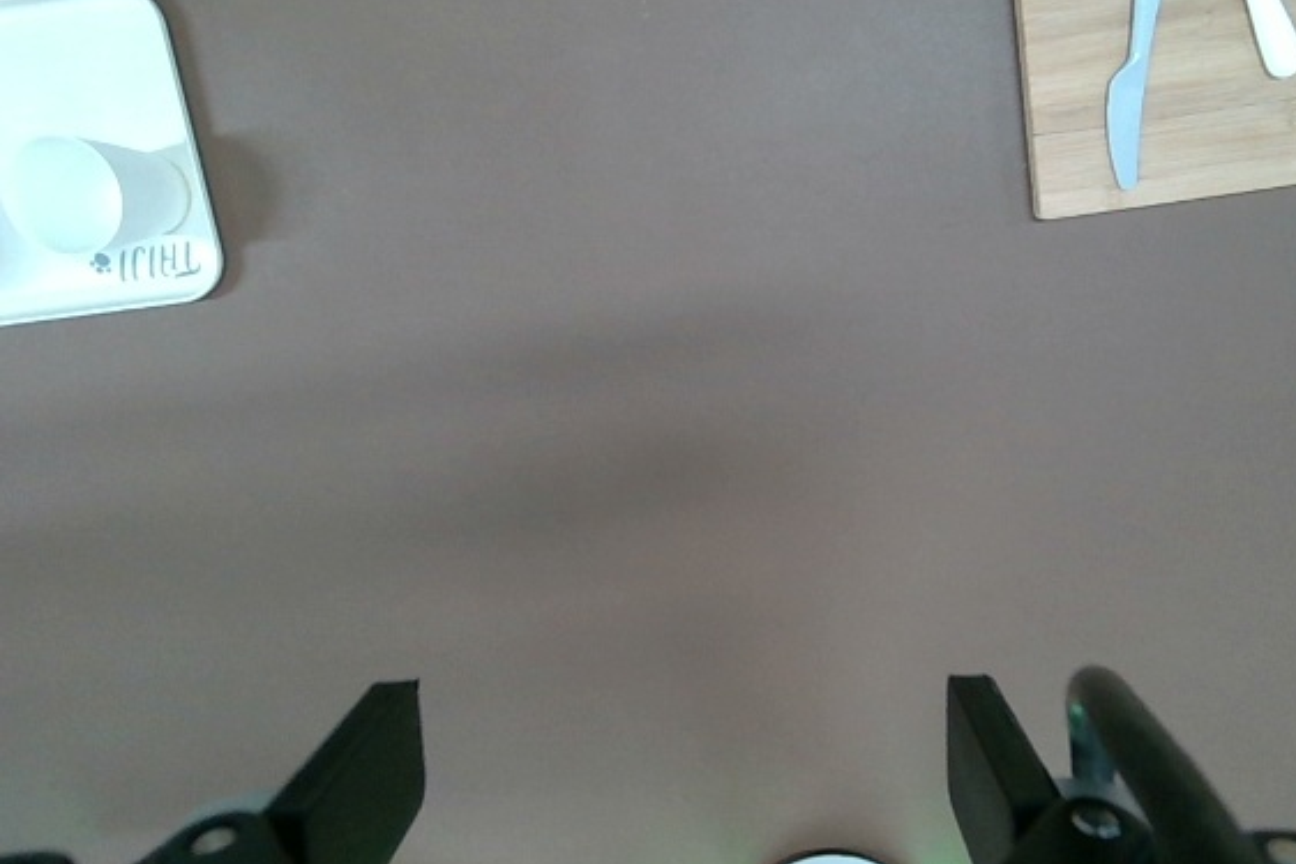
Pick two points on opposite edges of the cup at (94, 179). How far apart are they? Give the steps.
Real size ≈ 6.8 cm
Endpoints: (94, 141), (94, 252)
Apparent size = 252 - 141 = 111 px
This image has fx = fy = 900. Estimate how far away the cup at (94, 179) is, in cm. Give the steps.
Depth = focal length * real size / apparent size = 900 * 6.8 / 111 = 55.1 cm
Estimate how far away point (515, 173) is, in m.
0.616
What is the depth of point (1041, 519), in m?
0.649
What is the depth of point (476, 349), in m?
0.644
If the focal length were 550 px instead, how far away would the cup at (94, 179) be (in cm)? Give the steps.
Depth = focal length * real size / apparent size = 550 * 6.8 / 111 = 33.7 cm
